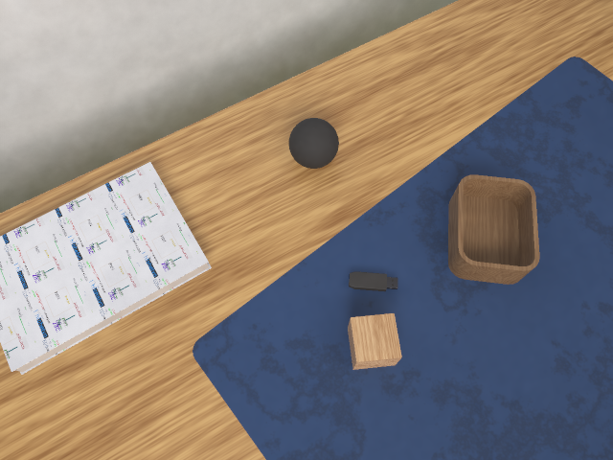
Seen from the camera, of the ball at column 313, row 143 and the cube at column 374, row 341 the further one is the ball.
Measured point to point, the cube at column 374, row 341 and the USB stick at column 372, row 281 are 0.08 m apart.
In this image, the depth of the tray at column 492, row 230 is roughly 0.57 m.
